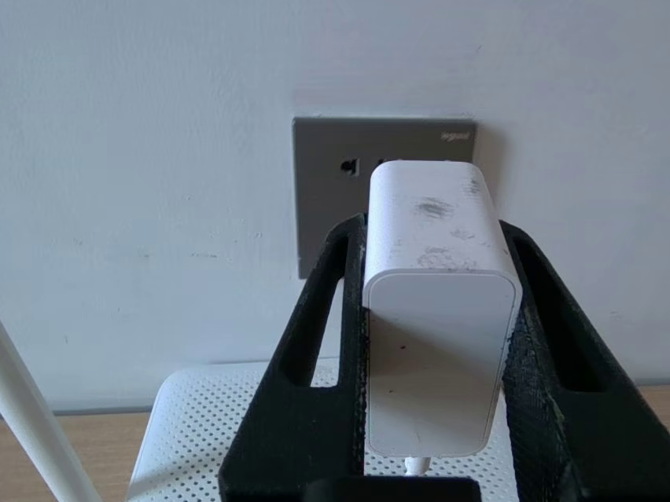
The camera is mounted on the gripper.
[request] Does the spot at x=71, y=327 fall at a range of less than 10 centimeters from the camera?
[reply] no
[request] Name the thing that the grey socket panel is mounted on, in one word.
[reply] Wall
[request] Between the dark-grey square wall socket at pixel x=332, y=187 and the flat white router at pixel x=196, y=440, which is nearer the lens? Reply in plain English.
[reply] In this photo, of the flat white router at pixel x=196, y=440 and the dark-grey square wall socket at pixel x=332, y=187, the one closer to the camera is the dark-grey square wall socket.
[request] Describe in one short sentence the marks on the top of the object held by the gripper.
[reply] It has dark grey smudges and scuff marks.
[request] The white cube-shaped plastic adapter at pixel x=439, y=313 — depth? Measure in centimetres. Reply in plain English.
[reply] Along the camera's viewing axis, the white cube-shaped plastic adapter at pixel x=439, y=313 is 10.0 centimeters out.
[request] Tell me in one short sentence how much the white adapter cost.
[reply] The photo can't show what the adapter cost.
